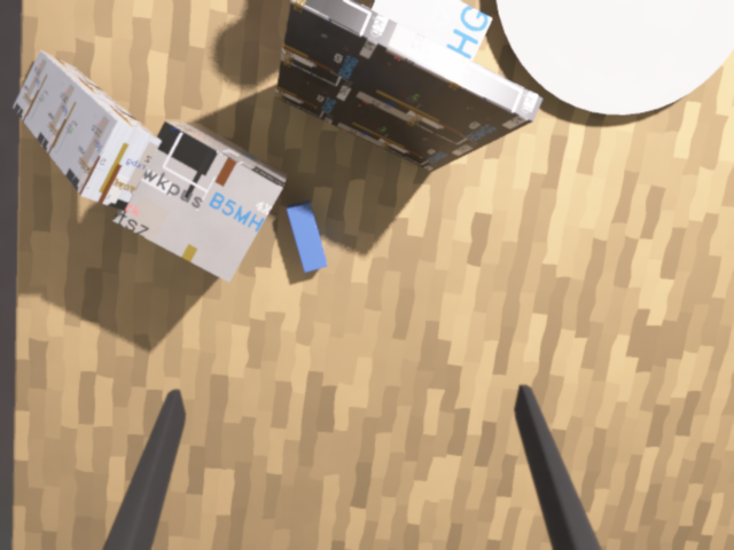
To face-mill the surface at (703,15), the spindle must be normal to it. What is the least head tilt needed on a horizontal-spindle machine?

60°.

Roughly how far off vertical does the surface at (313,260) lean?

90°.

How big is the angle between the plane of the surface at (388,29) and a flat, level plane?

13°.

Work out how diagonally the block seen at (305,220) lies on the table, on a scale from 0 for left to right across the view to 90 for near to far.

76°.

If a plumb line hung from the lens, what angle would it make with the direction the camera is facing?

14°.

